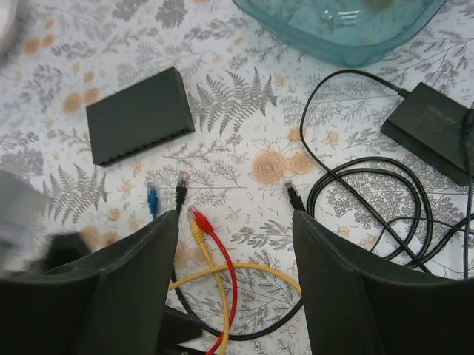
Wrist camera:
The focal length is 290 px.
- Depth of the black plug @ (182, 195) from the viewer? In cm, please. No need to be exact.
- around 40 centimetres
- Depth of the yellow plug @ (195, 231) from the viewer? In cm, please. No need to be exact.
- around 38 centimetres
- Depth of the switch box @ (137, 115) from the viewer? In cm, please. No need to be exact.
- around 42 centimetres
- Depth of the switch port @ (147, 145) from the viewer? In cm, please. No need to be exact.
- around 42 centimetres
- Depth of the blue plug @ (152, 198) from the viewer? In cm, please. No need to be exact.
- around 40 centimetres
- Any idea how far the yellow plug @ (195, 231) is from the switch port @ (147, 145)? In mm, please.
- around 146 millimetres
